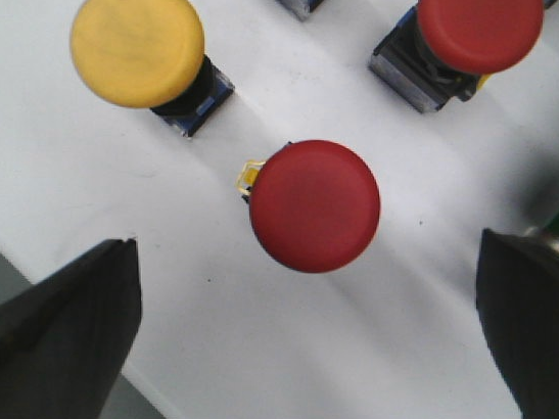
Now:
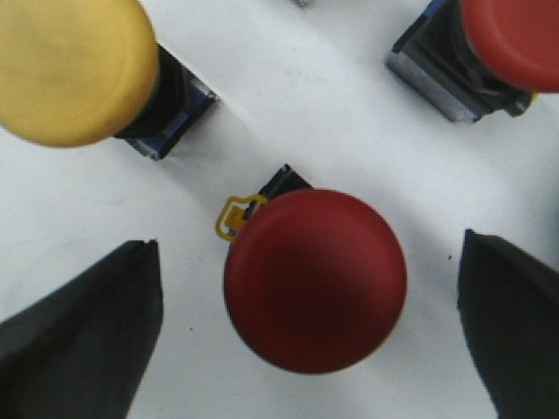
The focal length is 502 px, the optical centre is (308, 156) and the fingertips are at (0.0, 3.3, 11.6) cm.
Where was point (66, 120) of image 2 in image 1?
[141, 86]
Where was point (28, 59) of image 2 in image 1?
[115, 44]
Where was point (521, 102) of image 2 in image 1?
[469, 90]
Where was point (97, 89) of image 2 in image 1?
[163, 65]
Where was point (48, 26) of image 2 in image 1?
[130, 21]
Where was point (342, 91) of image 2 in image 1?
[333, 88]
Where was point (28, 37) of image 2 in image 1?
[115, 28]
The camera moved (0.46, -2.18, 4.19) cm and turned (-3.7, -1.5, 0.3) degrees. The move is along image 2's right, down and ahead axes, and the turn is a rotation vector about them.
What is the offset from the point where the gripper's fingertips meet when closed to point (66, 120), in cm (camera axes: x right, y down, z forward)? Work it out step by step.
Same point in image 1: (141, 86)
Lens distortion: small
With the camera's turn undone = (141, 86) rotated by (3.7, 1.5, -0.3) degrees = (153, 54)
Shift in x = 153 − 66 = 87 px
Pixels from centre = 153 − 308 = -155 px
Depth = (focal length × move right − pixels from centre × move ahead) ÷ shift = (502 × 0.46 − (-155) × 4.19) ÷ 87 = (230.92 − (-649.45)) ÷ 87 = 880.37 ÷ 87 = 10.1 cm
Right of the camera = (x − centre x) × depth ÷ focal length = (66 − 308) × 10.1 ÷ 502 = -4.9 cm
Down from the camera = (y − centre y) × depth ÷ focal length = (120 − 156) × 10.1 ÷ 502 = -0.7 cm
From the fingertips = (right, down, depth) − fingertips = (-4.9, -0.7, 10.1) − (0.0, 3.3, 11.6) = (-4.9, -4.0, -1.5) cm
Would closing now pinch that exact spot? no
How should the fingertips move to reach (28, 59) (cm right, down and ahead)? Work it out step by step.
Same point in image 1: (115, 44)
Lens distortion: small
With the camera's turn undone = (115, 44) rotated by (3.7, 1.5, -0.3) degrees = (126, 12)
Shift in x = 126 − 28 = 98 px
Pixels from centre = 126 − 308 = -182 px
Depth = (focal length × move right − pixels from centre × move ahead) ÷ shift = (502 × 0.46 − (-182) × 4.19) ÷ 98 = (230.92 − (-762.58)) ÷ 98 = 993.5 ÷ 98 = 10.1 cm
Right of the camera = (x − centre x) × depth ÷ focal length = (28 − 308) × 10.1 ÷ 502 = -5.6 cm
Down from the camera = (y − centre y) × depth ÷ focal length = (59 − 156) × 10.1 ÷ 502 = -2.0 cm
From the fingertips = (right, down, depth) − fingertips = (-5.6, -2.0, 10.1) − (0.0, 3.3, 11.6) = (-5.6, -5.3, -1.5) cm
Would closing now pinch that exact spot? no
